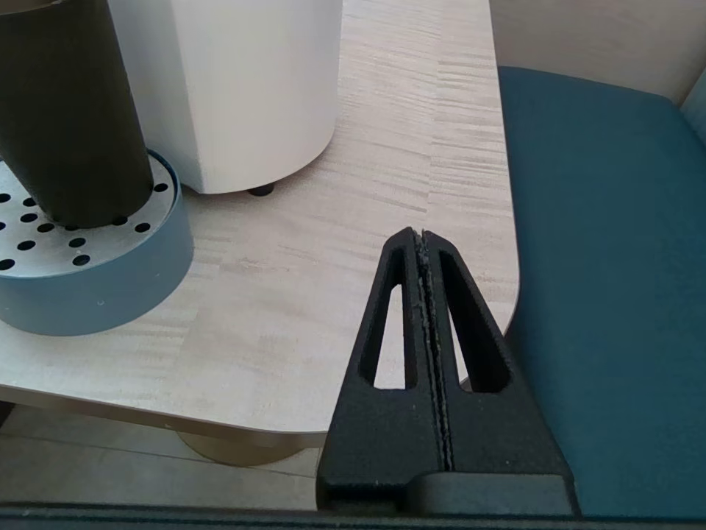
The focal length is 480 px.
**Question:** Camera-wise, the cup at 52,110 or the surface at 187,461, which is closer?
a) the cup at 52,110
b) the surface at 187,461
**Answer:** a

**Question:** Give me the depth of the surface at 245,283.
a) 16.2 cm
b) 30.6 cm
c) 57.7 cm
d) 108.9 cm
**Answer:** b

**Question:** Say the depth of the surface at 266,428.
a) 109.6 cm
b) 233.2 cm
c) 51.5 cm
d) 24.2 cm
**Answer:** d

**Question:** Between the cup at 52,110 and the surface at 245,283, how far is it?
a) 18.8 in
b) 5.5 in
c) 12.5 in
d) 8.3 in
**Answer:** b

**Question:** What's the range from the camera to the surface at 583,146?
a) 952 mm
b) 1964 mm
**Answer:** a

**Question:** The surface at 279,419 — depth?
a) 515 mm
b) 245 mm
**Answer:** b

